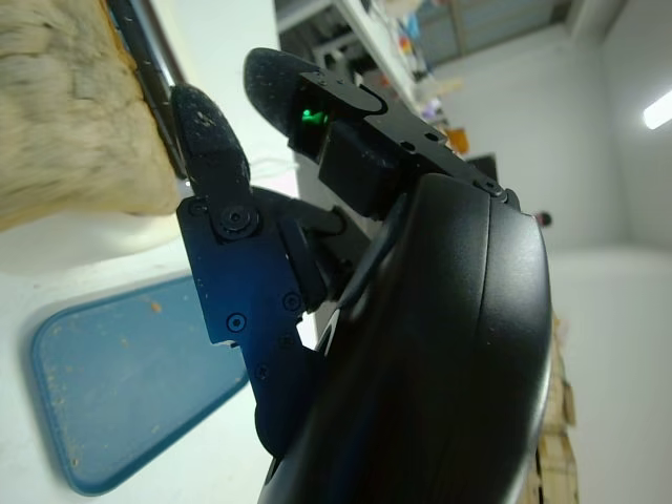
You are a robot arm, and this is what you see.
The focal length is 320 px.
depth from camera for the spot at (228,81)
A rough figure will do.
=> Around 47 cm
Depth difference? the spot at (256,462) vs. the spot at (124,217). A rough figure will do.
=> Around 28 cm
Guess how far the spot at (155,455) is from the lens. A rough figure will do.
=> Around 31 cm
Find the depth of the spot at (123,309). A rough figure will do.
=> Around 31 cm
